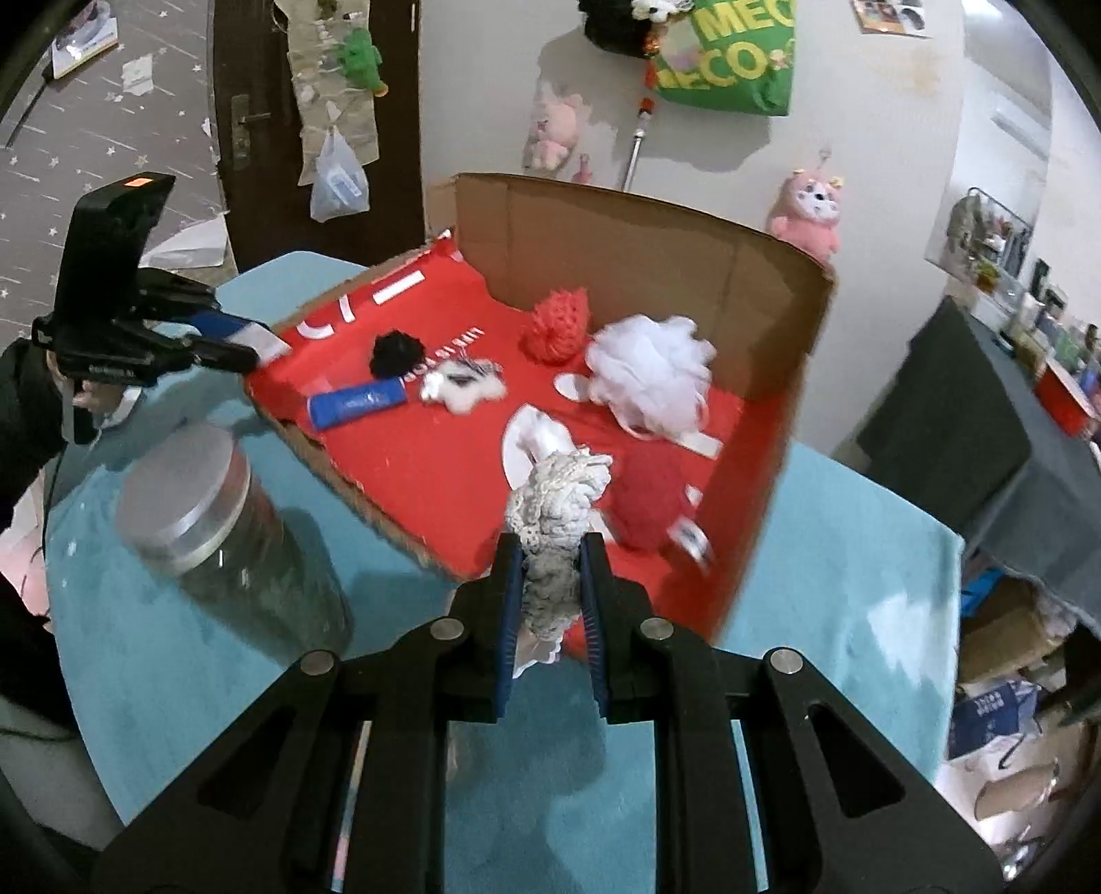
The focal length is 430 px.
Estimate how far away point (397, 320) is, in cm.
36.3
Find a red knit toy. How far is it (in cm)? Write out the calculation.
Position in the image: (552, 340)
Endpoints: (549, 364), (561, 291)
Size in the image = sqrt((561 - 549)^2 + (364 - 291)^2) = 74 px
Physical size ≈ 6.0 cm
Depth = focal length * physical size / size in the image = 430 * 6.0 / 74 = 34.9 cm
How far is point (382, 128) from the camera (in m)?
1.163
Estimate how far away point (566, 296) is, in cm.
32.1
